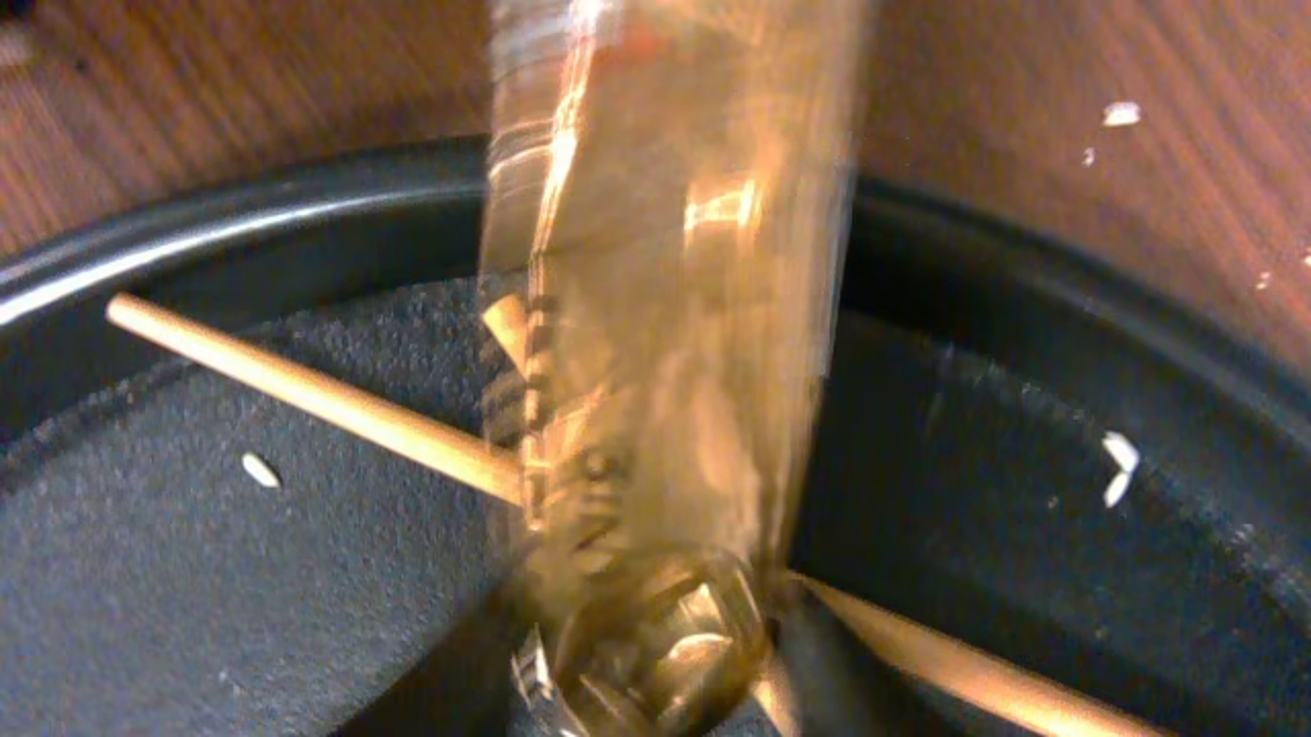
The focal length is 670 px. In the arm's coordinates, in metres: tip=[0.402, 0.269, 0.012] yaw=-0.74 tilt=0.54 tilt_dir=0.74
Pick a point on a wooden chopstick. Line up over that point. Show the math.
Wooden chopstick: pixel (980, 678)
Where the gripper would land: (648, 610)
Offset right in the picture ≈ 0.054 m
Offset up in the picture ≈ -0.013 m
Picture right, in the arm's axes = (cos(yaw), sin(yaw)) = (cos(-0.74), sin(-0.74)) = (0.738, -0.674)
Picture up, in the arm's axes = (-sin(yaw), cos(yaw)) = (0.674, 0.738)
Move = offset right × picture right + offset up × picture up = 0.054 × (0.738, -0.674) + (-0.013) × (0.674, 0.738) = (0.031, -0.046) m
New position = tip + move = (0.402, 0.269) + (0.031, -0.046) = (0.433, 0.223) m
Length of the move = √(0.031² + (-0.046)²) = 0.055 m
Lined up to begin with (within 0.02 m)? 0.055 ≥ 0.02, so no
